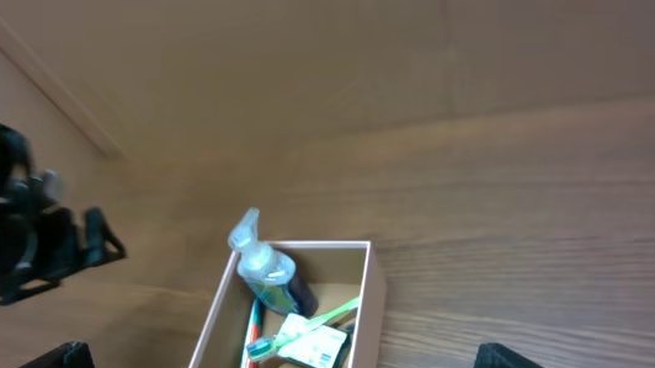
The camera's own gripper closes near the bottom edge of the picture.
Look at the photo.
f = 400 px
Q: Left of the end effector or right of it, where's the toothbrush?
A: Left
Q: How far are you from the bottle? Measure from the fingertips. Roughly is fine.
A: Roughly 39 cm
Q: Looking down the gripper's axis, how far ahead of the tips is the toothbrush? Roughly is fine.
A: Roughly 31 cm
